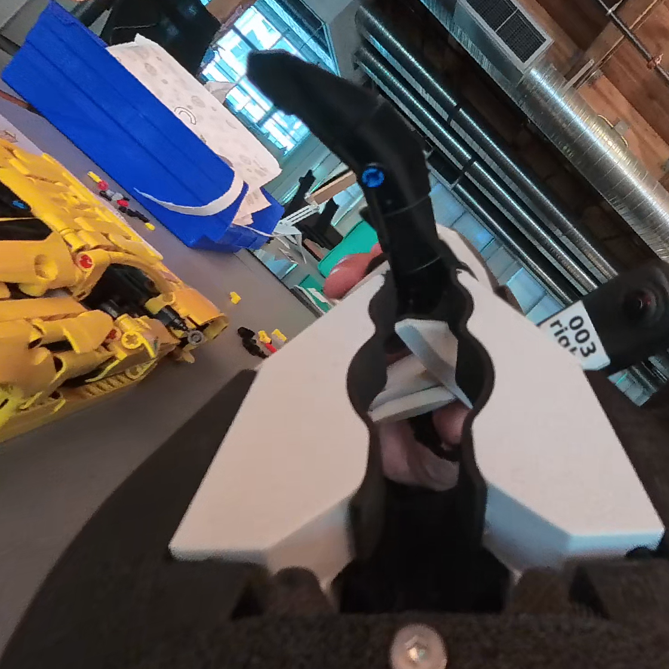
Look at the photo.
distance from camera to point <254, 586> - 6.4 centimetres
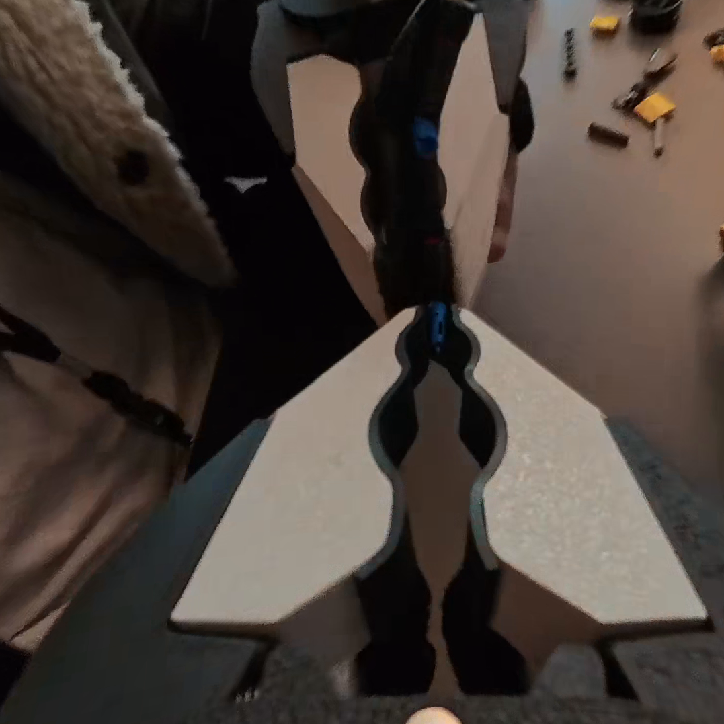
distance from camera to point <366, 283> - 16.0 centimetres
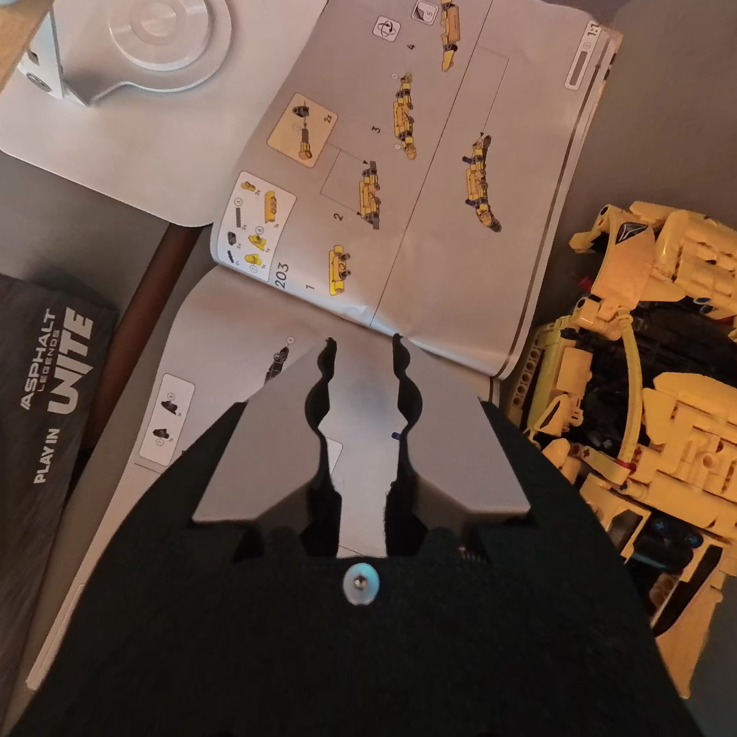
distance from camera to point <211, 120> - 19.9 centimetres
